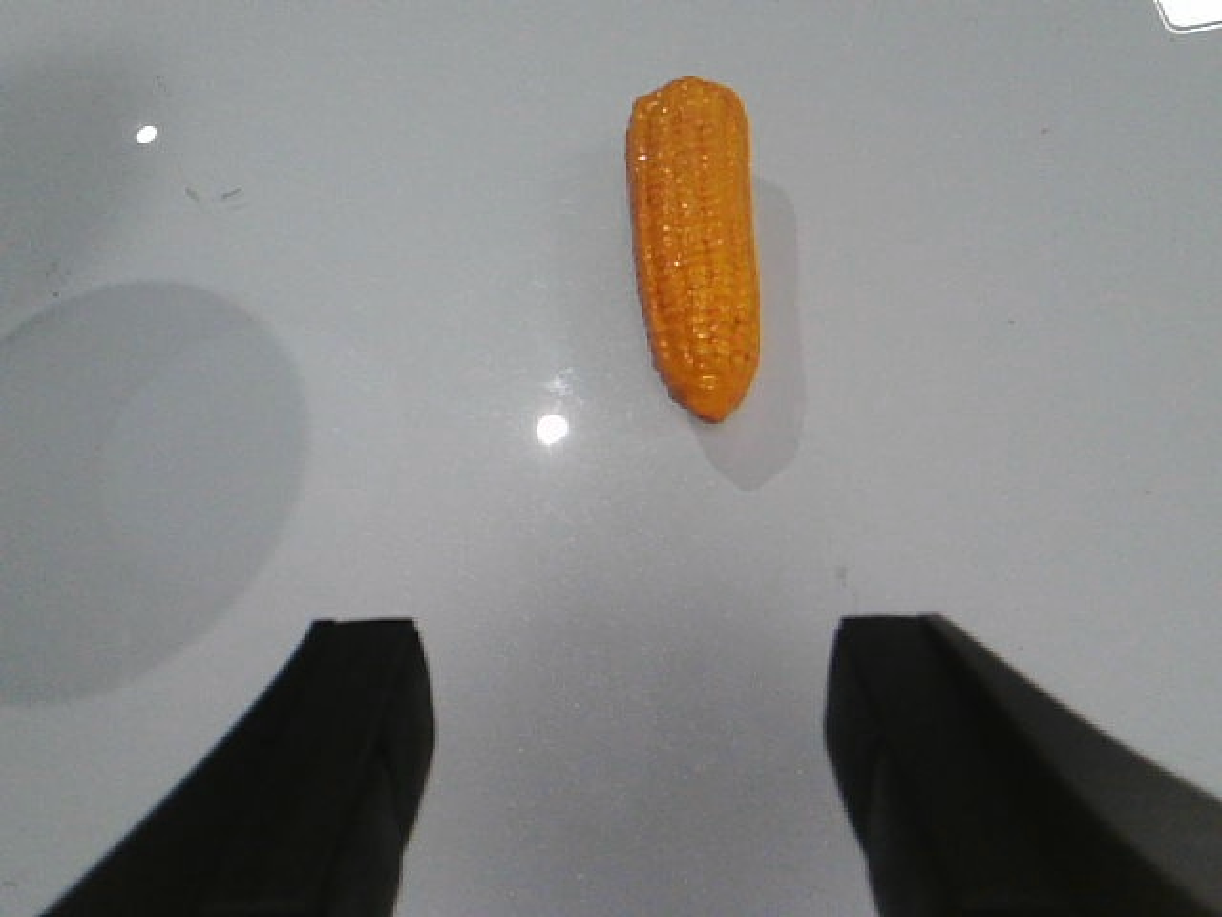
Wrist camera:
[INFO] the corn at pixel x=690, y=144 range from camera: 13.0 in.
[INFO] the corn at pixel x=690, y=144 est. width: 1.6 in.
